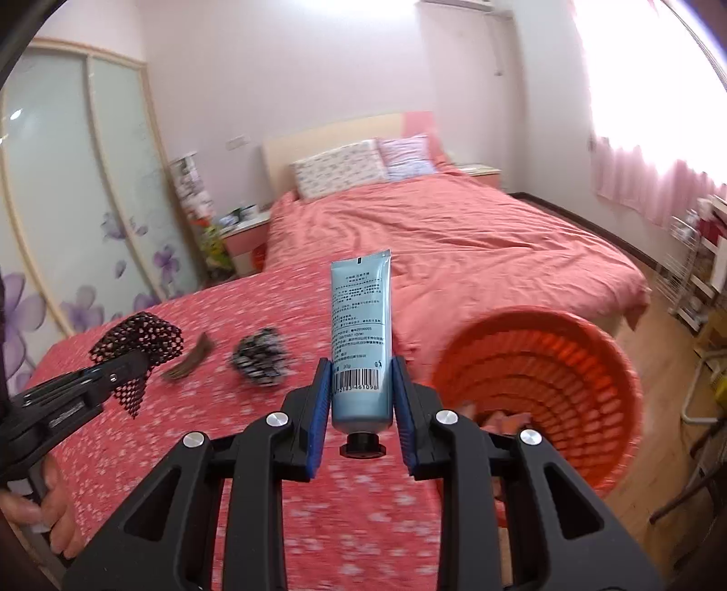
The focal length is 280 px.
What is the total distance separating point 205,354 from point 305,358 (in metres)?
0.161

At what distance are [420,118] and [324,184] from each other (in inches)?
40.87

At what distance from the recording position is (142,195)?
4.544 feet

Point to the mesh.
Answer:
(139,346)

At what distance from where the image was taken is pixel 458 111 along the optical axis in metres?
2.045

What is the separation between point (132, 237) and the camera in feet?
4.099

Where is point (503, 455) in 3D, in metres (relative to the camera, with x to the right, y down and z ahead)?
(0.039, 0.044, 0.062)

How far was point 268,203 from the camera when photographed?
7.009ft

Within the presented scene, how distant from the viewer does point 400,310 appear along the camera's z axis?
73.6 centimetres

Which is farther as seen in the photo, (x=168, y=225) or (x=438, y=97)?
(x=438, y=97)

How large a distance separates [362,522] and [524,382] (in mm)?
335

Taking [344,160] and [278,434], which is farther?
[344,160]

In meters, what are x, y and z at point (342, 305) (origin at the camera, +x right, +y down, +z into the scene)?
(-0.009, 0.004, 0.126)

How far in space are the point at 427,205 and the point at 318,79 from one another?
4.673ft

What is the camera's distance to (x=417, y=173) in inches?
77.00

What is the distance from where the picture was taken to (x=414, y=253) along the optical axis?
1004mm

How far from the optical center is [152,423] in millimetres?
255

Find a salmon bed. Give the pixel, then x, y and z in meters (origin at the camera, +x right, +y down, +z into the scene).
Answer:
(455, 237), at (0.373, -0.244, 1.083)

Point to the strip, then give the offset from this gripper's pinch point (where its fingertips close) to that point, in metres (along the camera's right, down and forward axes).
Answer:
[191,362], offset (-0.243, 0.055, 0.205)

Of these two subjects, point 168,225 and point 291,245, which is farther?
point 168,225
